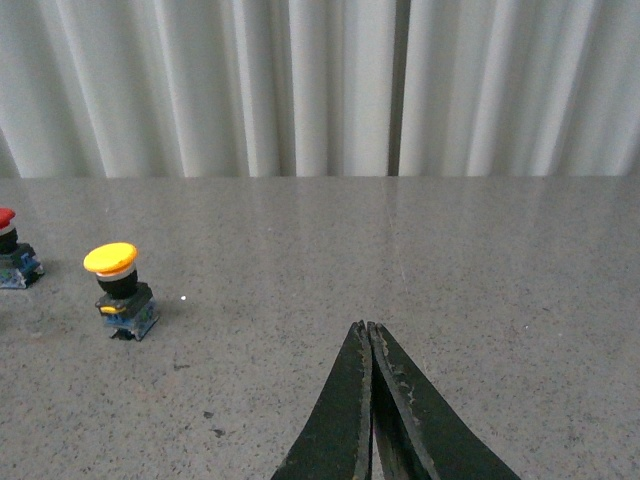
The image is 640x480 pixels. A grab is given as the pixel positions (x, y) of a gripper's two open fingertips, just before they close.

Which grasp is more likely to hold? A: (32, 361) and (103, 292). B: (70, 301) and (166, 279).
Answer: B

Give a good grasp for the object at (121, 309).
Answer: [[84, 286], [153, 288]]

